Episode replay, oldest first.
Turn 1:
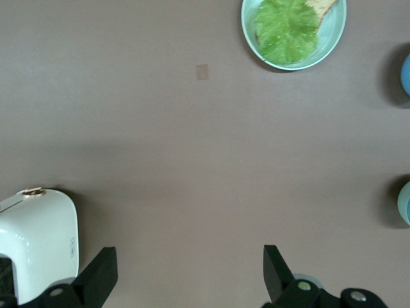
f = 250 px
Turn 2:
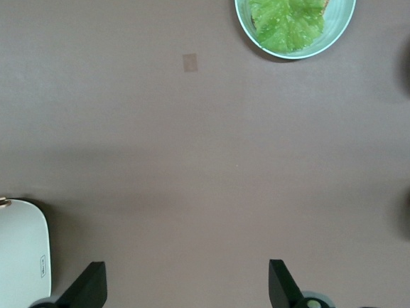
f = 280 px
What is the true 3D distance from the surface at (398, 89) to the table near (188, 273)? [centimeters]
around 52.7cm

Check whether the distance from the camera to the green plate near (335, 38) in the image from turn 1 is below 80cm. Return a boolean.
true

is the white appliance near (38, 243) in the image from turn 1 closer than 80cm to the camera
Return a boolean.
true

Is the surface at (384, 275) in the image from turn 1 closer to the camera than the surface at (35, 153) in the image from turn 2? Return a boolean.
false

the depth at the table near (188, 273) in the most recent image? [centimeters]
around 54.6cm

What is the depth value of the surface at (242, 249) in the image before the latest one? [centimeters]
around 57.5cm

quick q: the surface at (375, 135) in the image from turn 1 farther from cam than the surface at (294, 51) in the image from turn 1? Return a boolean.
true

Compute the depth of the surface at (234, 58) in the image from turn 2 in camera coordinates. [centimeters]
around 48.1cm

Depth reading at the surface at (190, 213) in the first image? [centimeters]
around 55.4cm

